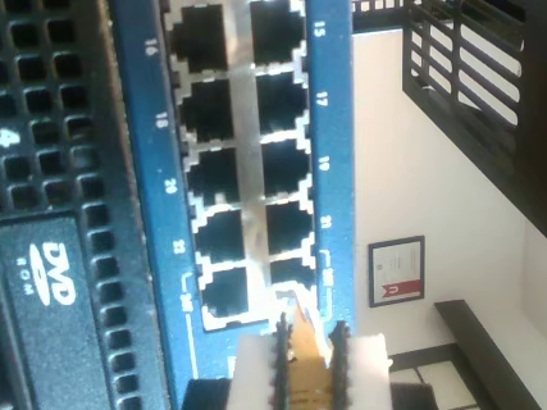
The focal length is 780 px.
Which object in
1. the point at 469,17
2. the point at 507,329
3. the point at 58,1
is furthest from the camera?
the point at 507,329

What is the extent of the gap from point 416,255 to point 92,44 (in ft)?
13.37

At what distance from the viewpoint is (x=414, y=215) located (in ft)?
12.86

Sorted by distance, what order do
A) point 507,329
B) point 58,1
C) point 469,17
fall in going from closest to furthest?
1. point 58,1
2. point 469,17
3. point 507,329

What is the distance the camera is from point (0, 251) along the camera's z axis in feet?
0.47

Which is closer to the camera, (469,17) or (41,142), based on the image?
(41,142)

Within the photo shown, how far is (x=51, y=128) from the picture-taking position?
13.5cm

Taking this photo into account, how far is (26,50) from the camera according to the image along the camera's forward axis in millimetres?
128

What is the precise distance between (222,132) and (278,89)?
1.4cm

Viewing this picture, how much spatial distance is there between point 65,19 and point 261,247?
2.50 inches

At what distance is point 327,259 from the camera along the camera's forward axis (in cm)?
17.2

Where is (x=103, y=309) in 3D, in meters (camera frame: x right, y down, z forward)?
(-0.033, 0.020, 0.153)

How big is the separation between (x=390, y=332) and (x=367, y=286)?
35.2 centimetres

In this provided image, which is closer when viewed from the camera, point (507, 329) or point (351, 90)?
point (351, 90)

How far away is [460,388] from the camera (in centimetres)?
384.5

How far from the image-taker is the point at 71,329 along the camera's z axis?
15.4cm

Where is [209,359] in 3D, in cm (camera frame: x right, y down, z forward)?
(-1.4, 3.5, 17.7)

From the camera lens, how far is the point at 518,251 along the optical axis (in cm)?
423.1

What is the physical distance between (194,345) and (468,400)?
383.5 centimetres

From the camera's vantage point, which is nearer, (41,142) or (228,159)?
(41,142)

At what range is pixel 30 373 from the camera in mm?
156

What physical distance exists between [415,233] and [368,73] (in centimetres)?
101.4

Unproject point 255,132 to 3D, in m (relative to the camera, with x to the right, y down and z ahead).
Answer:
(-0.004, -0.014, 0.154)
